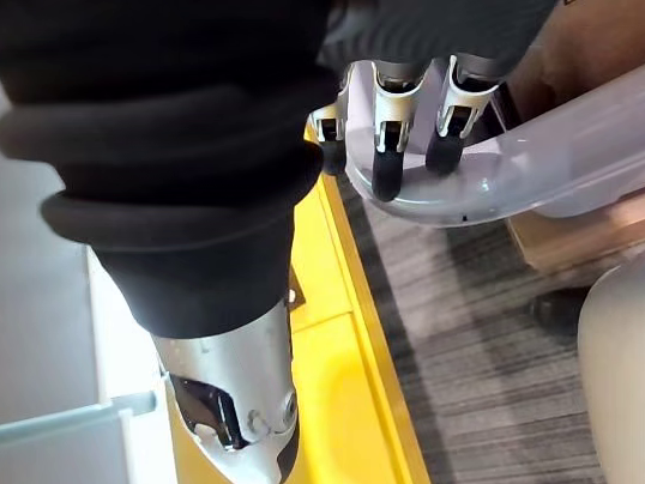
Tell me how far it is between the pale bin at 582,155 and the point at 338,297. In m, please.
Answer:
0.384m
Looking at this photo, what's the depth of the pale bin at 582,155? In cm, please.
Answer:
The depth is 12.2cm.
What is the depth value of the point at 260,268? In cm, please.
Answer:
Somewhere near 6.5cm.
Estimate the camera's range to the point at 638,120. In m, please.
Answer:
It's roughly 0.114m from the lens.
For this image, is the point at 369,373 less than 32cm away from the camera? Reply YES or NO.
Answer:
NO
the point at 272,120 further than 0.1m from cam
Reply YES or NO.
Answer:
NO
